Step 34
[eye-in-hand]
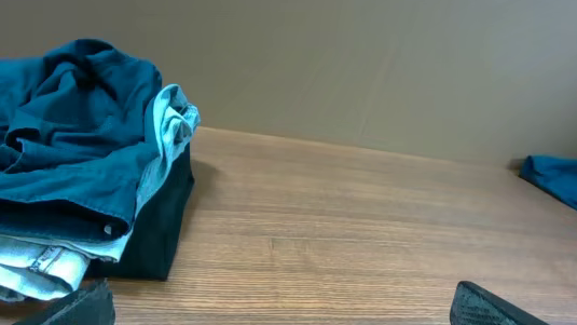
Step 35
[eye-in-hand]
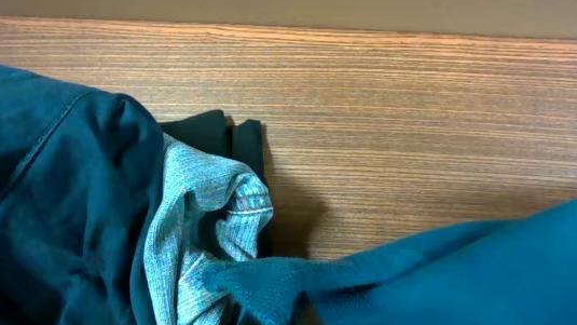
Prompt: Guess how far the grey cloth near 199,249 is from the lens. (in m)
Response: 0.164

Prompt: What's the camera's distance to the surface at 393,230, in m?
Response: 0.248

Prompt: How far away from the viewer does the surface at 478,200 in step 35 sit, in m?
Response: 0.249

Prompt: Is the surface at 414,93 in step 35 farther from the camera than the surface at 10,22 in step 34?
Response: no

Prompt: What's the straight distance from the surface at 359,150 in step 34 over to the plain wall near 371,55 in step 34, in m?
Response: 0.170

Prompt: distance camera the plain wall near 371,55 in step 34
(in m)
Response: 0.588

